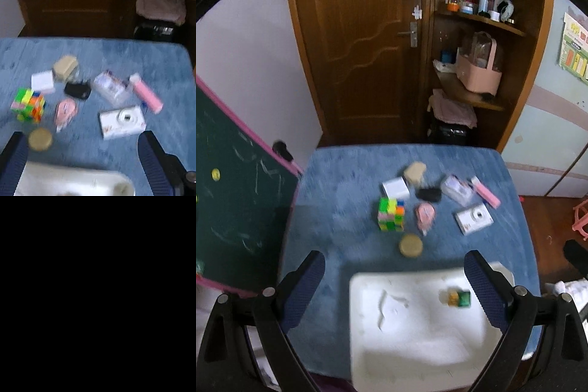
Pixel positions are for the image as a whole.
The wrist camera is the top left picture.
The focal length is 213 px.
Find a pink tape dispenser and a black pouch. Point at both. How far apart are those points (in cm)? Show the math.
Pink tape dispenser: pixel (65, 110), depth ≈ 46.5 cm
Black pouch: pixel (77, 90), depth ≈ 49.4 cm
Offset in the image plane ≈ 5.0 cm
Depth offset = 49.4 − 46.5 = 2.9 cm
Straight-line distance = √(offset in the image plane² + depth offset²) = √(5.0² + 2.9²) = 5.8 cm
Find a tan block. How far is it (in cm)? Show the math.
Pixel: (66, 68)
Edges: (55, 76), (74, 56)
Apparent size = √((74 − 55)² + (76 − 56)²) = 28 px
True size ≈ 6.6 cm
Distance = focal length × true size ÷ apparent size = 213 × 6.6 ÷ 28 = 50.2 cm
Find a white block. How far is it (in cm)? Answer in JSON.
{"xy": [43, 82], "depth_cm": 50.9}
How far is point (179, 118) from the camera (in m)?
0.43
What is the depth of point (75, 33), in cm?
176.3
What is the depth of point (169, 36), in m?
1.09
